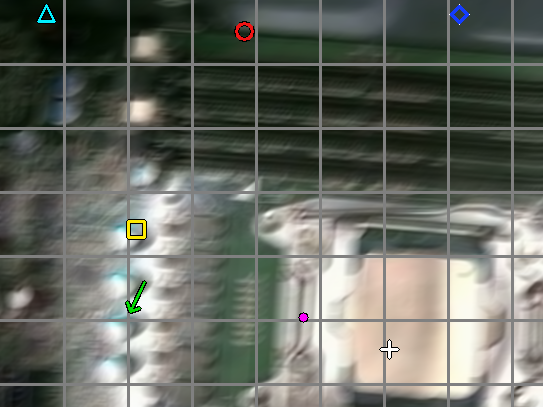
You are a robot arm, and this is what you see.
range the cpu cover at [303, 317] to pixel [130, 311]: 5.5 cm
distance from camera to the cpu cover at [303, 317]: 18.6 cm
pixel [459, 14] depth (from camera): 18.1 cm
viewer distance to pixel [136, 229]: 19.0 cm
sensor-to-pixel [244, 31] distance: 20.5 cm
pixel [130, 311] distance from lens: 19.4 cm
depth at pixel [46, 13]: 19.8 cm
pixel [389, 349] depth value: 18.0 cm
